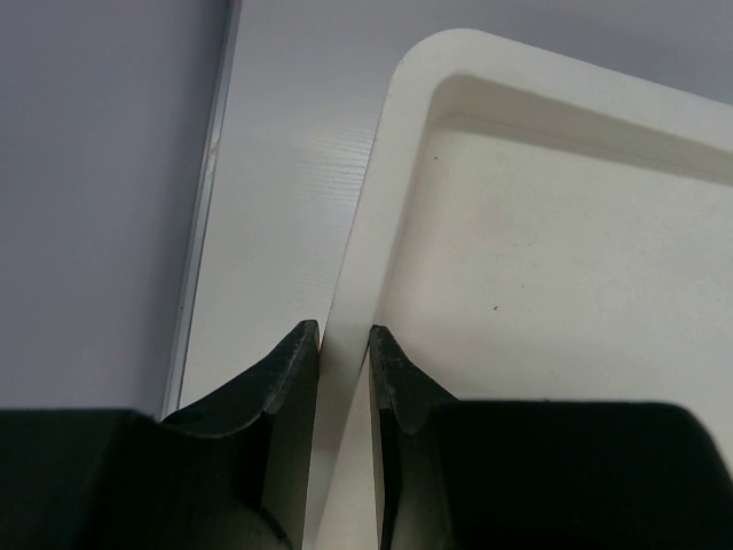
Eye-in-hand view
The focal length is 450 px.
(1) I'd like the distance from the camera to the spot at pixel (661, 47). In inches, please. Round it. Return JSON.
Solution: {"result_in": 16}
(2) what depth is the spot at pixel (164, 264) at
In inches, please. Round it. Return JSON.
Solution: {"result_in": 17}
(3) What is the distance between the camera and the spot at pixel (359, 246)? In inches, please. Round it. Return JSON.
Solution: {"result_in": 6}
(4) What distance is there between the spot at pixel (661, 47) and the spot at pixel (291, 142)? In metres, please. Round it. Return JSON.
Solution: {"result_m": 0.35}
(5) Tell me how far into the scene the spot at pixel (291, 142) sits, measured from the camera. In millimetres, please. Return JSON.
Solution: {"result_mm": 431}
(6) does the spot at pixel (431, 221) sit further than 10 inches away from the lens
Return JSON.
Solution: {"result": false}
